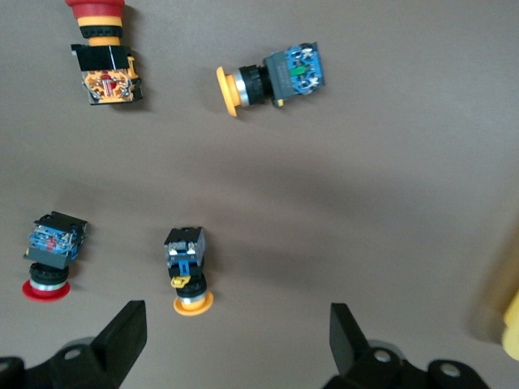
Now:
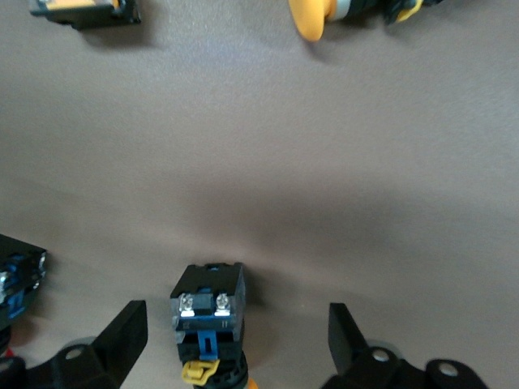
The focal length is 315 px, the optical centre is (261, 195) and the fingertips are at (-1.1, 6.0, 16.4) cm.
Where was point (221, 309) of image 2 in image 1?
[190, 250]
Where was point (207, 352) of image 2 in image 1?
[183, 272]
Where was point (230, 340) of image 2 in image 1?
[195, 266]
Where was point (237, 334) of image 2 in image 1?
[199, 262]
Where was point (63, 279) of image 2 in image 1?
[97, 239]
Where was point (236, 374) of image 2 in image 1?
[199, 284]
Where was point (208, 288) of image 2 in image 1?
[183, 240]
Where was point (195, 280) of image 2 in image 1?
[176, 236]
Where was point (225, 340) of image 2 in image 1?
[193, 266]
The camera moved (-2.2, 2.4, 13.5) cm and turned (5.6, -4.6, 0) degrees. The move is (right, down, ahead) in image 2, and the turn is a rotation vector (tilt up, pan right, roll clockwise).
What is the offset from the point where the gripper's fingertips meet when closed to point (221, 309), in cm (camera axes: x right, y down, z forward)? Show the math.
Same point in image 1: (190, 250)
Lens distortion: small
With the camera's turn undone = (190, 250) rotated by (-5.6, 4.6, 0) degrees = (215, 281)
Shift in y = 281 - 309 = -28 px
Pixels from centre = 281 - 195 = 86 px
Depth = (focal length * move down - pixels from centre * move ahead) / shift = (315 * 2.4 - 86 * 13.5) / (-28) = (756 - 1161) / (-28) = -405 / (-28) = 14.5 cm
Right of the camera = (x - centre x) * depth / focal length = (221 - 261) * 14.5 / 315 = -1.8 cm
Down from the camera = (y - centre y) * depth / focal length = (309 - 195) * 14.5 / 315 = 5.2 cm
Offset = (right, down, depth) - fingertips = (-1.8, 5.2, 14.5) - (-1.1, 6.0, 16.4) = (-0.7, -0.8, -1.9) cm
Would the fingertips close on that exact spot? yes
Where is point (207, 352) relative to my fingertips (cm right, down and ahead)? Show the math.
Same point in image 1: (183, 272)
Lens distortion: small
With the camera's turn undone = (183, 272) rotated by (-5.6, 4.6, 0) degrees = (208, 304)
Shift in y = 304 - 352 = -48 px
Pixels from centre = 304 - 195 = 109 px
Depth = (focal length * move down - pixels from centre * move ahead) / shift = (315 * 2.4 - 109 * 13.5) / (-48) = (756 - 1471.5) / (-48) = -715.5 / (-48) = 14.9 cm
Right of the camera = (x - centre x) * depth / focal length = (207 - 261) * 14.9 / 315 = -2.6 cm
Down from the camera = (y - centre y) * depth / focal length = (352 - 195) * 14.9 / 315 = 7.4 cm
Offset = (right, down, depth) - fingertips = (-2.6, 7.4, 14.9) - (-1.1, 6.0, 16.4) = (-1.5, 1.4, -1.5) cm
Would the fingertips close on that exact spot? maybe
